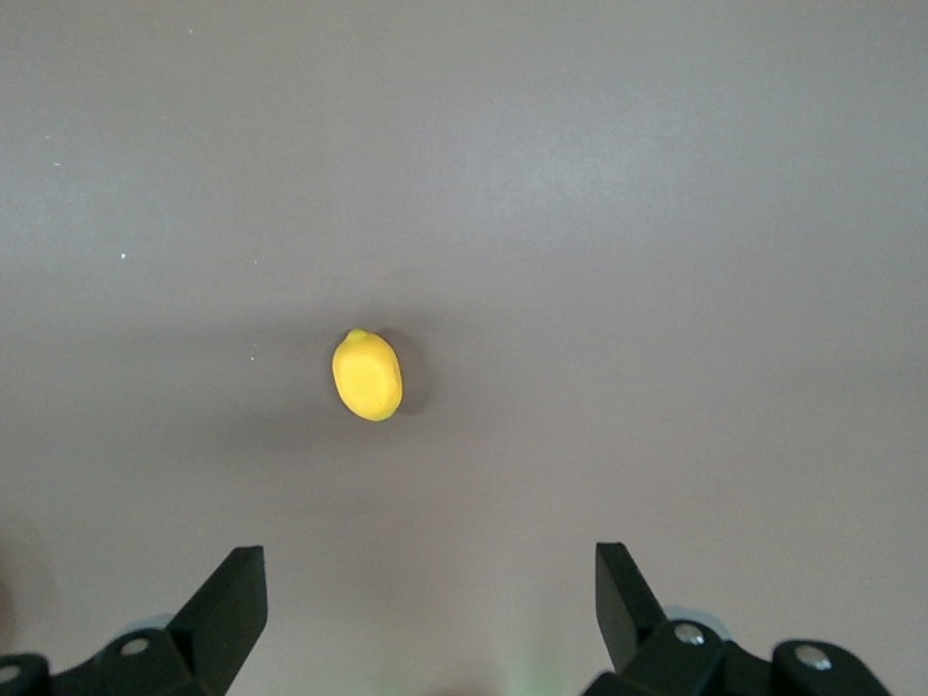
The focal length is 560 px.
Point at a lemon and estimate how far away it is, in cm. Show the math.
Location: (366, 366)
Opposite edges: (358, 330), (376, 421)
Size in pixels = √((376 − 358)² + (421 − 330)²) = 93 px
Physical size ≈ 8.8 cm
Depth = focal length × physical size / size in pixels = 560 × 8.8 / 93 = 53.0 cm
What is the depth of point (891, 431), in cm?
58.2
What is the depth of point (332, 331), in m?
0.567
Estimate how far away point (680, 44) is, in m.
0.506
